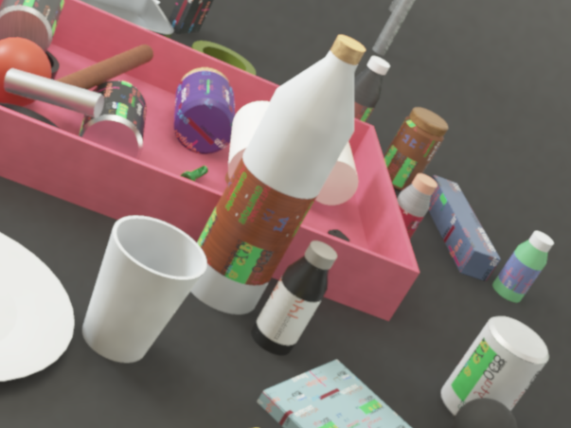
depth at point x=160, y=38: 151cm.
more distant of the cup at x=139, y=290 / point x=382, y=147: Point x=382, y=147.
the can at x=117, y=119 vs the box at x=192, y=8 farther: The box.
